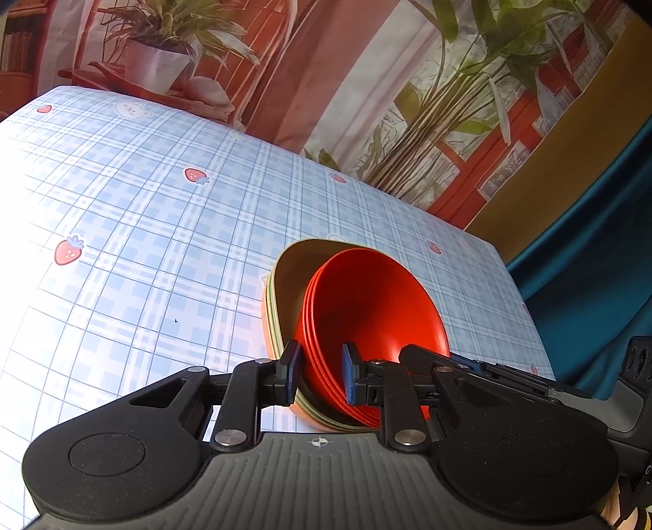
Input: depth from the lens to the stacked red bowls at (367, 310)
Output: Around 22.5 centimeters.
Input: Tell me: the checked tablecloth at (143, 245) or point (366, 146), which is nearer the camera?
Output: The checked tablecloth at (143, 245).
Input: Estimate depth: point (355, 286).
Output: Around 21.4 centimeters.
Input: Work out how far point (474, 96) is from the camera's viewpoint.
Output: Around 43.1 centimeters.
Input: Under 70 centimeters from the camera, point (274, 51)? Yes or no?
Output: Yes.
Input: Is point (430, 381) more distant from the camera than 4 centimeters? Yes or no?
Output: Yes.
